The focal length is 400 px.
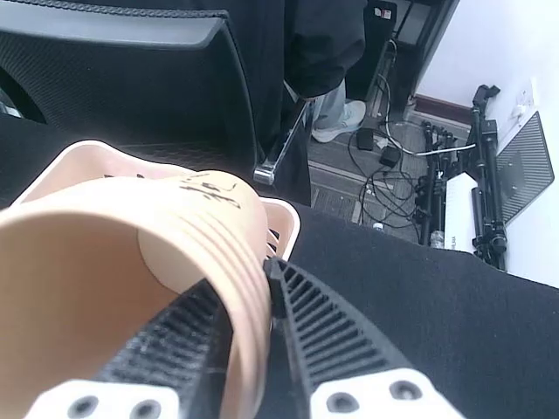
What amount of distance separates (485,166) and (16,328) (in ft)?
3.107

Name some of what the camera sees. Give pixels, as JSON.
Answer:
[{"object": "cup", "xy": [130, 253]}]

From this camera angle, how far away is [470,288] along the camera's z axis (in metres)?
0.390

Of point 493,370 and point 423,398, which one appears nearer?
point 423,398

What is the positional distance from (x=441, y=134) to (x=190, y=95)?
831 mm

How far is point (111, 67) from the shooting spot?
1.198ft

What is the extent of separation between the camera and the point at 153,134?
0.475 metres

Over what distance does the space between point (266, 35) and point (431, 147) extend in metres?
0.734

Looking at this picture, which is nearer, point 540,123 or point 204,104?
point 204,104

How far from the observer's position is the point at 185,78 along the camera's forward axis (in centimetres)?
37.2

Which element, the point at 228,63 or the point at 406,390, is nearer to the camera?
the point at 406,390

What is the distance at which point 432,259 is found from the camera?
40.2cm

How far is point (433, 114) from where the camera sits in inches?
43.45

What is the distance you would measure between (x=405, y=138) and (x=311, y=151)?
26.7cm

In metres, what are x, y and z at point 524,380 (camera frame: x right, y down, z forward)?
(0.220, 0.155, 0.347)

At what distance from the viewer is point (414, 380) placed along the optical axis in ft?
0.260

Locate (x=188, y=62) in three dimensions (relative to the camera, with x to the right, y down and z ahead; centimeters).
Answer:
(-7.5, -12.4, 34.7)

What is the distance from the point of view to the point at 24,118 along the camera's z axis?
1.561 ft
